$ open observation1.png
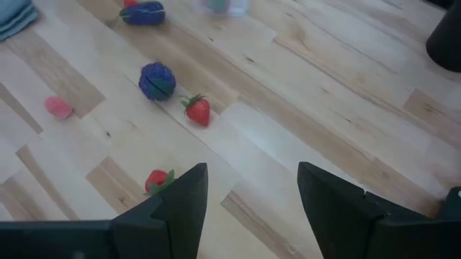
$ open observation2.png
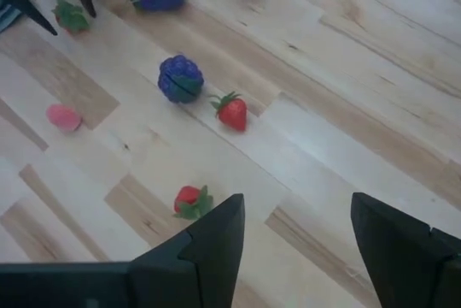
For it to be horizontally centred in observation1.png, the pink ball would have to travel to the right.
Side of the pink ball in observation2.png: left.
